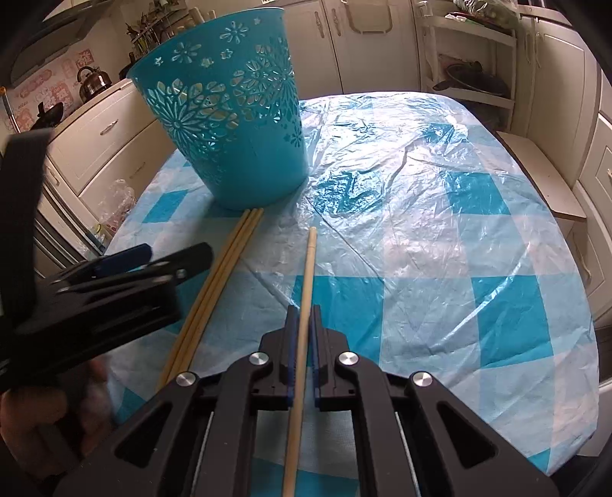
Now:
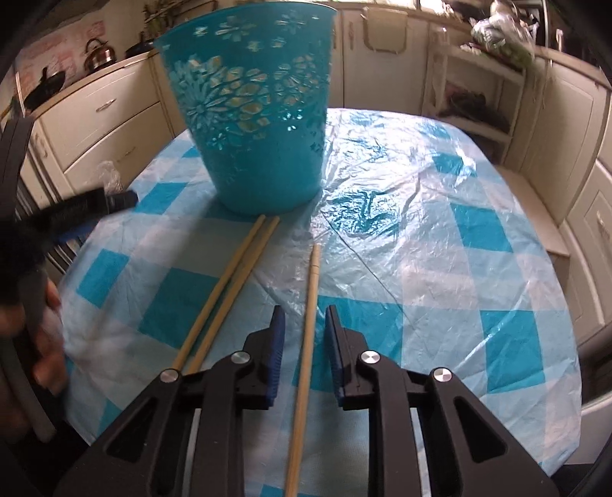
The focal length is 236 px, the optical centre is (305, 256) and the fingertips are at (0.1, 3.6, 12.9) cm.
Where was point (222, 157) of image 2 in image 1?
[206, 162]
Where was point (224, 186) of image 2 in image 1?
[215, 188]
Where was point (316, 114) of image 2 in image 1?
[283, 108]
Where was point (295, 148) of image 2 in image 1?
[268, 143]
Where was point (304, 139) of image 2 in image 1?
[276, 133]
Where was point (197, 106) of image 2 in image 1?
[174, 123]
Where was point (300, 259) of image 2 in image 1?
[285, 244]
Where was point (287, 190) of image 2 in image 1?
[271, 183]
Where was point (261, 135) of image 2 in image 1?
[233, 137]
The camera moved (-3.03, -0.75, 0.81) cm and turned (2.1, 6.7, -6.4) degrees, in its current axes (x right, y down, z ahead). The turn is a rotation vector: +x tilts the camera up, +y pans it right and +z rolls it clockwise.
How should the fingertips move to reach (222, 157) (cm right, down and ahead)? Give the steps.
In image 1: (206, 162)
Lens distortion: too large to triangulate
Depth by eye ≈ 14.9 cm
Right of the camera ≈ -5.9 cm
Down from the camera ≈ -7.1 cm
Offset = (right, down, depth) − fingertips = (-5.9, -7.1, 14.9) − (0.1, 3.6, 12.9) = (-6.0, -10.7, 2.0) cm
Between the fingers? no
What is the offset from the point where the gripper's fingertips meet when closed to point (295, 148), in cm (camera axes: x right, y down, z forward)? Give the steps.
In image 1: (268, 143)
Lens distortion: small
With the camera's turn undone = (268, 143) rotated by (-2.1, -6.7, 6.4) degrees = (253, 146)
Disparity in x = 253 − 295 = -42 px
Pixels from centre = 253 − 305 = -52 px
Depth = (focal length × move right − pixels from centre × move ahead) ÷ disparity = (236 × (-3.03) − (-52) × 0.81) ÷ (-42) = (-715.08 − (-42.12)) ÷ (-42) = -672.96 ÷ (-42) = 16.0 cm
Right of the camera ≈ -0.7 cm
Down from the camera ≈ -8.0 cm
Offset = (right, down, depth) − fingertips = (-0.7, -8.0, 16.0) − (0.1, 3.6, 12.9) = (-0.8, -11.6, 3.1) cm
Between the fingers? no
